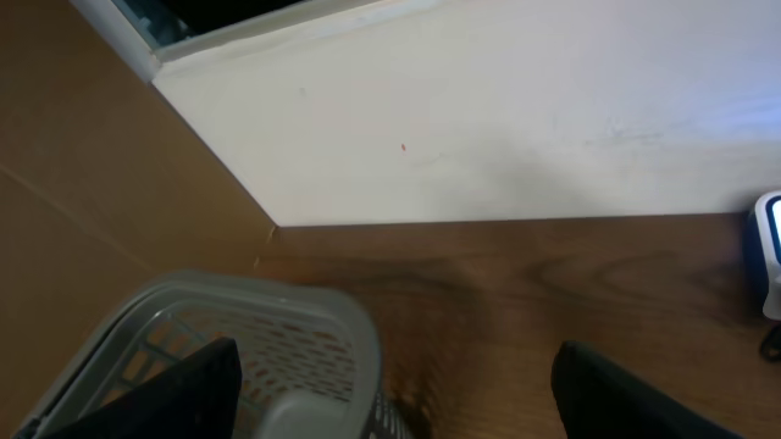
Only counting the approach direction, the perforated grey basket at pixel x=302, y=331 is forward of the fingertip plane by 0.197 m.
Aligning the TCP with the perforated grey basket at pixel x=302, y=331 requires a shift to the left.
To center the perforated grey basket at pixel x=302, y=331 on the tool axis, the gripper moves 0.079 m to the left and 0.167 m down.
